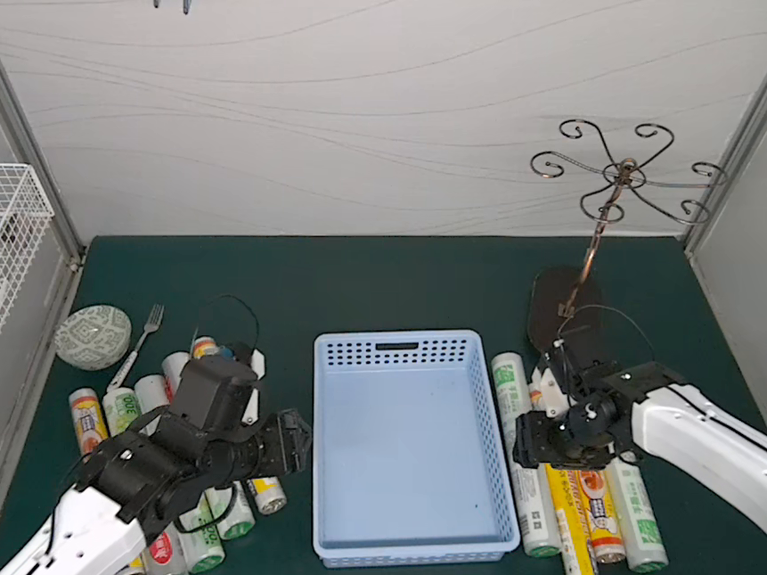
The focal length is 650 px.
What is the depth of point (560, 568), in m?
0.844
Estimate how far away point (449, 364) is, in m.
1.046
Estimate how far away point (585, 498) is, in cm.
88.8
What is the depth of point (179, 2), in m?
0.744
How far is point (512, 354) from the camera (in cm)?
102.4
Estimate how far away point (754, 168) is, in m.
1.106
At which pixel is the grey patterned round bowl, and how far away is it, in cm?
(88, 338), 106.4 cm
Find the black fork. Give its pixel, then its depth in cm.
(158, 312), 111.4 cm
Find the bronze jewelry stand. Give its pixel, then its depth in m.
(566, 299), 1.096 m
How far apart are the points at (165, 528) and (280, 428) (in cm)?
16.9
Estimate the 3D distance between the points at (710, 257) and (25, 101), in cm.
125.0
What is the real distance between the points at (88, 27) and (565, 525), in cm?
96.1
